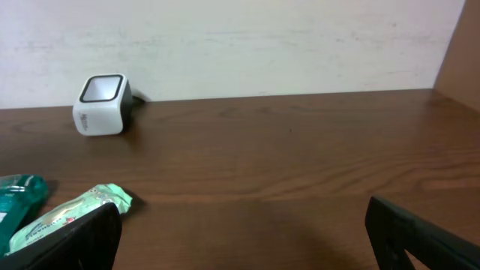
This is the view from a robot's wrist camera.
Prompt: Would the snack packet @ 106,193 have a bigger row number than the white barcode scanner in an image array where row 0 is the top?
A. yes
B. no
Response: A

Prompt: Pushing it toward the image centre, which direction does the snack packet @ 106,193 go: right or left?
A. right
B. left
Response: A

Prompt: With pixel x increasing to the right, is the image centre's x minus the white barcode scanner's x-coordinate positive or negative?
A. negative
B. positive
Response: B

Prompt: Going by the picture, should the white barcode scanner be shifted right or left to make it less off-centre?
A. right
B. left
Response: A

Prompt: With +z pointing forward from the camera, does the snack packet @ 106,193 have the lesser z coordinate compared with the white barcode scanner?
A. no
B. yes
Response: B

Prompt: In a depth map from this camera where larger values mean farther, would the snack packet @ 106,193 have a smaller value than the white barcode scanner?
A. yes
B. no
Response: A

